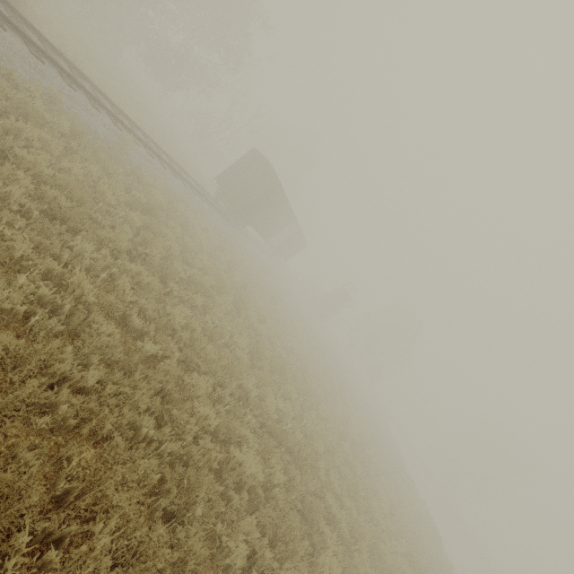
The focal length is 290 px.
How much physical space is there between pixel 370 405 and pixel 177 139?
113 ft

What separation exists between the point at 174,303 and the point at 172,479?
4.14 meters

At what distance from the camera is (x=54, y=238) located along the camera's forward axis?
186 inches

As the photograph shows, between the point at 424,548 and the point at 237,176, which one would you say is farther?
the point at 237,176

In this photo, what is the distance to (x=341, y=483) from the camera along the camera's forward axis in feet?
29.3

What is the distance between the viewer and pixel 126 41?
2383 cm

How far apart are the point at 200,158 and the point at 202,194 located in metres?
23.2

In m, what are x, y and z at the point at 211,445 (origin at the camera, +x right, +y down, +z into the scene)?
(-1.27, 2.65, 4.81)

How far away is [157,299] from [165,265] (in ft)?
4.35

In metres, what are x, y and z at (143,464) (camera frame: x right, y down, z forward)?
(-1.68, 2.06, 3.34)

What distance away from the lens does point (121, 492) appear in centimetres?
306

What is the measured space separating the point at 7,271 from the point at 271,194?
59.0 feet

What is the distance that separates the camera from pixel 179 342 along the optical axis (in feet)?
21.0

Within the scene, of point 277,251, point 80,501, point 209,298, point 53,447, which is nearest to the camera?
point 80,501

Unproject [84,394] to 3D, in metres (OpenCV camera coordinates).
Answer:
(-2.76, 1.46, 3.92)

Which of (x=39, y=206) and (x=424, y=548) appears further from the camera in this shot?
(x=424, y=548)

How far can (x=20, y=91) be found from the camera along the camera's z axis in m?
7.09

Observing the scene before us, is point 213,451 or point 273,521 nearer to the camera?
point 213,451

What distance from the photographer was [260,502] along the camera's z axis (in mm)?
5457

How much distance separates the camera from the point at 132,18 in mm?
24312

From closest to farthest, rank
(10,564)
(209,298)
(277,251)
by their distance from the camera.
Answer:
1. (10,564)
2. (209,298)
3. (277,251)
